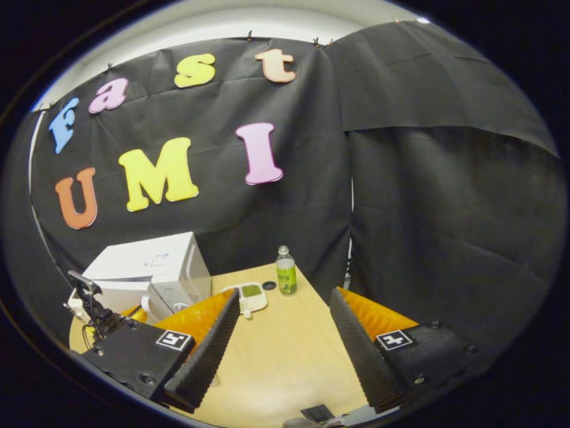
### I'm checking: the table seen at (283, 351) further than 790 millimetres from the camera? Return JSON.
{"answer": false}

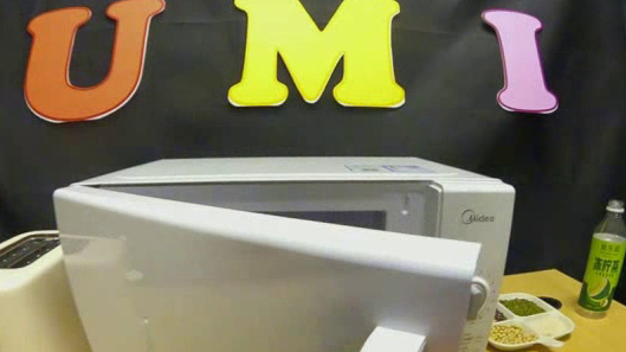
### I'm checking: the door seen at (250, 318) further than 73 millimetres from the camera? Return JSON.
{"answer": true}

